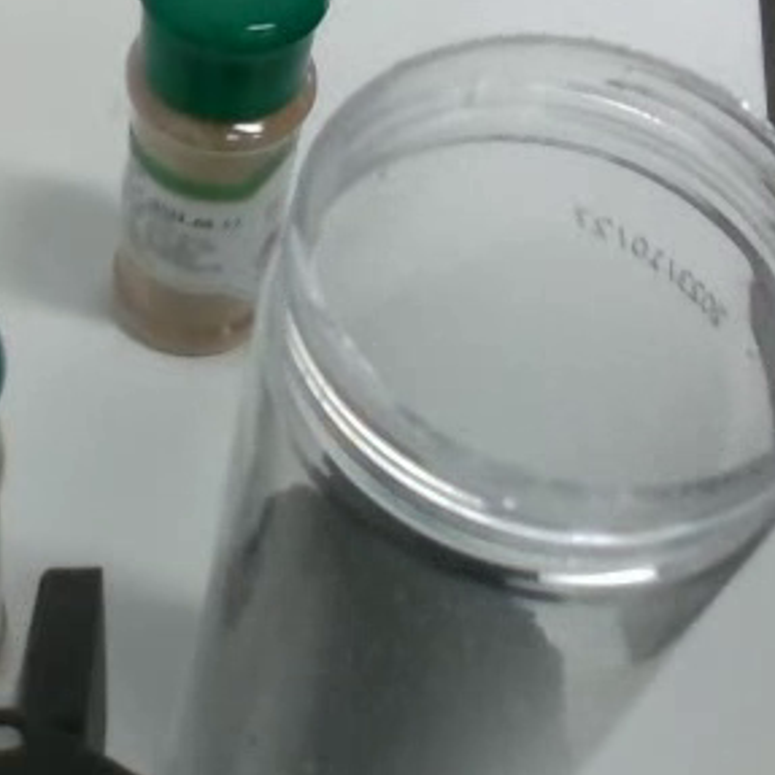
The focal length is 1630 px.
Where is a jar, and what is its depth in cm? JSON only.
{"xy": [500, 517], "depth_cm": 16.2}
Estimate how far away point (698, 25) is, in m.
0.440
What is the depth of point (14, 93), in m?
0.411
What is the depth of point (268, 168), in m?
0.328
